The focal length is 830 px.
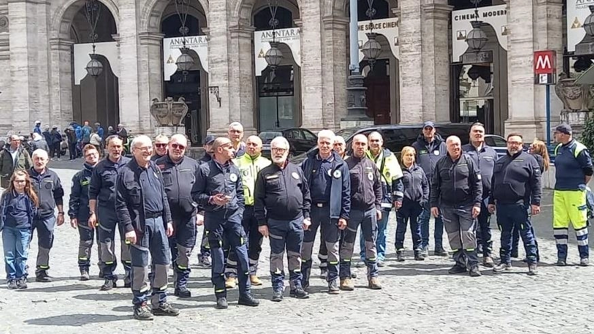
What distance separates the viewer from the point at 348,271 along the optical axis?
9867 millimetres

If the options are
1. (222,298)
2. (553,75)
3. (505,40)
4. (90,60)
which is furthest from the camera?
(90,60)

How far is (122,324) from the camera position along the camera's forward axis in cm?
825

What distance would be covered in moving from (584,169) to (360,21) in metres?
19.6

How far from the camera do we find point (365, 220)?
9.94 metres

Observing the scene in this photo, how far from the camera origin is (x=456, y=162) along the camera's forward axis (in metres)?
10.7

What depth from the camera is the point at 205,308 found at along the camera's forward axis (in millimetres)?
8945

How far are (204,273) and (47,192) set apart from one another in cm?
233

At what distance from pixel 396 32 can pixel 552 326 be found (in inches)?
851

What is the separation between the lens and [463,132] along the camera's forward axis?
66.6ft

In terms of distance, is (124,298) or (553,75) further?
(553,75)

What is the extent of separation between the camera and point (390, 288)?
9.84m

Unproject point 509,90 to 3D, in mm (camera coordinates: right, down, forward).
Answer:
(6488, -2342, 25281)

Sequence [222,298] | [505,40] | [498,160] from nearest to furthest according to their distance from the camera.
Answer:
[222,298]
[498,160]
[505,40]

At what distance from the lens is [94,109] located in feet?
130

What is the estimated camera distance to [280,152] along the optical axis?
9.23 meters

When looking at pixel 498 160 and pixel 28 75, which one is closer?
pixel 498 160

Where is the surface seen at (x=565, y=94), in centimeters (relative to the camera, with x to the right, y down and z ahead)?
(708, -190, 2186)

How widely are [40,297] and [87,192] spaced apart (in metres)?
1.57

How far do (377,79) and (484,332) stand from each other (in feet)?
87.2

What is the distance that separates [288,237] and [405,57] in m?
18.6

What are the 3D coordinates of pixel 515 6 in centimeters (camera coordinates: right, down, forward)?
(652, -479, 2477)

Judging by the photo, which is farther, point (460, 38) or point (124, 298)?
point (460, 38)
